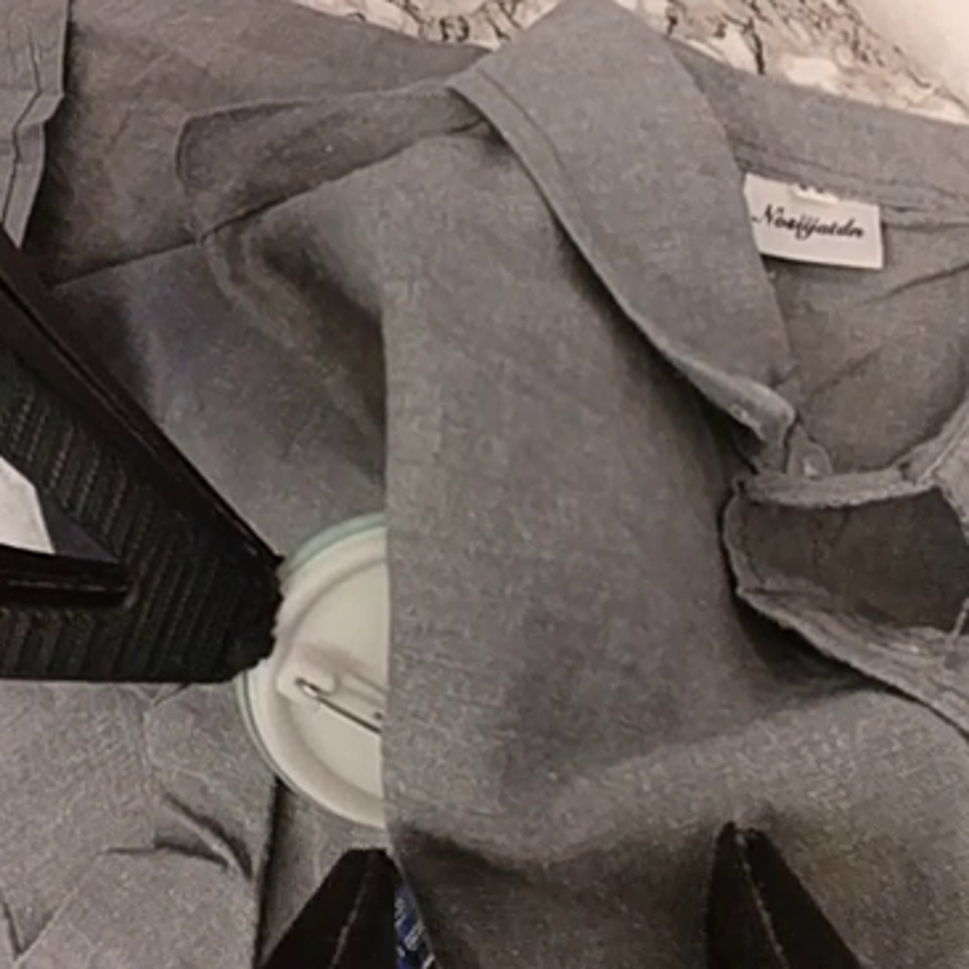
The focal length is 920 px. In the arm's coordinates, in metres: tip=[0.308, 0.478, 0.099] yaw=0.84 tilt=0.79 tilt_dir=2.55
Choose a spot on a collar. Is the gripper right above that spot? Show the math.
Collar: at (626, 125)
Spot straight below the gripper: (549, 879)
Gap right in the picture ≈ 0.013 m
Gap up in the picture ≈ 0.130 m
Picture right, in the arm's axes = (cos(yaw), sin(yaw)) = (cos(0.84), sin(0.84)) = (0.667, 0.745)
Picture up, in the arm's axes = (-sin(yaw), cos(yaw)) = (-0.745, 0.667)
Move = gap right × picture right + gap up × picture up = 0.013 × (0.667, 0.745) + 0.130 × (-0.745, 0.667) = (-0.088, 0.096) m
Target = tip + move = (0.308, 0.478) + (-0.088, 0.096) = (0.220, 0.574) m
Length of the move = √((-0.088)² + 0.096²) = 0.130 m
Lined up (within 0.02 m)? 0.130 ≥ 0.02, so no
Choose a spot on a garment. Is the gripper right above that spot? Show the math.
Garment: at (769, 549)
Spot straight below the gripper: (549, 879)
Gap right in the picture ≈ 0.035 m
Gap up in the picture ≈ 0.050 m
Picture right, in the arm's axes = (cos(yaw), sin(yaw)) = (cos(0.84), sin(0.84)) = (0.667, 0.745)
Picture up, in the arm's axes = (-sin(yaw), cos(yaw)) = (-0.745, 0.667)
Move = gap right × picture right + gap up × picture up = 0.035 × (0.667, 0.745) + 0.050 × (-0.745, 0.667) = (-0.014, 0.059) m
Target = tip + move = (0.308, 0.478) + (-0.014, 0.059) = (0.294, 0.537) m
Length of the move = √((-0.014)² + 0.059²) = 0.061 m
Lined up (within 0.02 m)? 0.061 ≥ 0.02, so no
